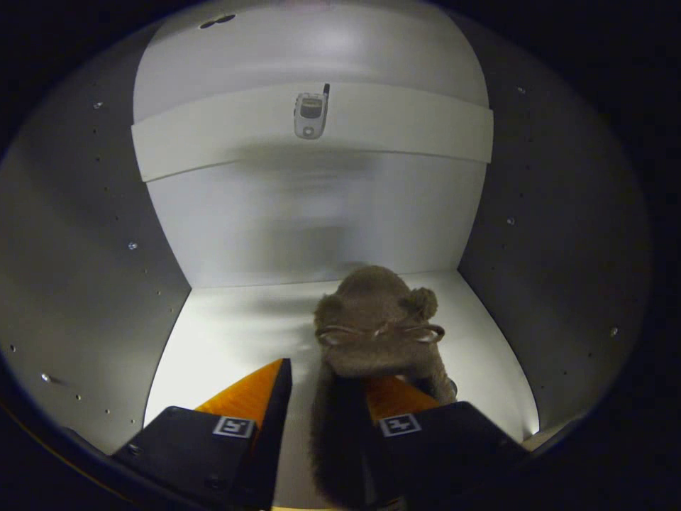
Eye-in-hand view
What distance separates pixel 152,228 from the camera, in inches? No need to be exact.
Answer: Maybe 7 in.
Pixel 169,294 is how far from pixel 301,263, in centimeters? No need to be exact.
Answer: Just about 15 cm.
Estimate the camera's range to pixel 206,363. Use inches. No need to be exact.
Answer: It's 6 in away.
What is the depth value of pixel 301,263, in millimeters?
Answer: Around 241 mm.
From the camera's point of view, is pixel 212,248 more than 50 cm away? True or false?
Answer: false
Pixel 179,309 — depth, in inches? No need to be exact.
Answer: That's 8 in.
